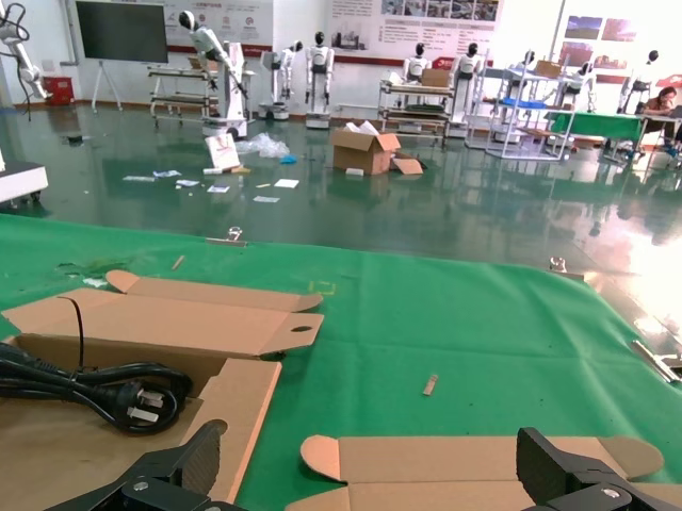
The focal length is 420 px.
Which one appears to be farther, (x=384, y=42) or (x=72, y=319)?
(x=384, y=42)

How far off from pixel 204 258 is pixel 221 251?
0.04 m

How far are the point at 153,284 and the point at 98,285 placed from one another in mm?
77

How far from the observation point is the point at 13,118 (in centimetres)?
502.6

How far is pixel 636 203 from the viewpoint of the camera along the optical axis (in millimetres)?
3819

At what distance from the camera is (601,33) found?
500.4 centimetres

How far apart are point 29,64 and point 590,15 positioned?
642.1cm

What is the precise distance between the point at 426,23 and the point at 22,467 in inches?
236.65

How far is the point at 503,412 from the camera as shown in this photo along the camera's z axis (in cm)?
41.7

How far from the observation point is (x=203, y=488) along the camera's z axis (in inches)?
4.93

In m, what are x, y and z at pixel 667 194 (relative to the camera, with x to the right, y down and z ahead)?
(3.247, -0.642, 4.131)

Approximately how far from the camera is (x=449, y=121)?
541.7 centimetres

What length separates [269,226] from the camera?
2865mm

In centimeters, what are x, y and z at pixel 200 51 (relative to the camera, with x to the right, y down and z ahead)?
(-156.2, -227.1, 454.5)

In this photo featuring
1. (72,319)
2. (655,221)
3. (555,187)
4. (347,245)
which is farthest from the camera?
(555,187)

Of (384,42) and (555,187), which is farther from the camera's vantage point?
(384,42)

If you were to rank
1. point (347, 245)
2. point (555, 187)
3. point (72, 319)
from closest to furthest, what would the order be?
point (72, 319) < point (347, 245) < point (555, 187)

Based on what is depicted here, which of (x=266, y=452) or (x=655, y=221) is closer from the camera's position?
(x=266, y=452)

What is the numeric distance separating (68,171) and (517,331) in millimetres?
4033

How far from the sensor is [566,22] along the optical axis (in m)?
5.02

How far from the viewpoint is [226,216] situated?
9.705ft

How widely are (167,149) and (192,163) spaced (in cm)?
60.6

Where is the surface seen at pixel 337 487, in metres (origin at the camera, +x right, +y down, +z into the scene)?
(-0.005, 0.180, 0.326)
